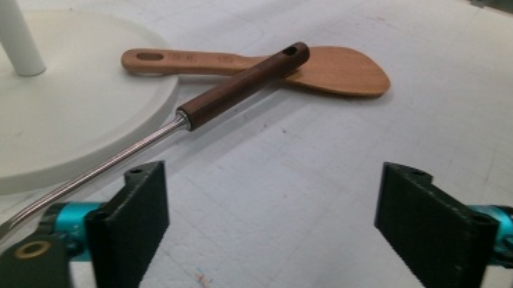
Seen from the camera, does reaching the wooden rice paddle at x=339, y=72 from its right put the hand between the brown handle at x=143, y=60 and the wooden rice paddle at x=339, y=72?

No.

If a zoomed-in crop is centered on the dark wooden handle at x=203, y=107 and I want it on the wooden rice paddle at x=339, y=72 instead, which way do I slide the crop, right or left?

Right.

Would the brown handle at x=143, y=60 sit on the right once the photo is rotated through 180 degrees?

Yes.

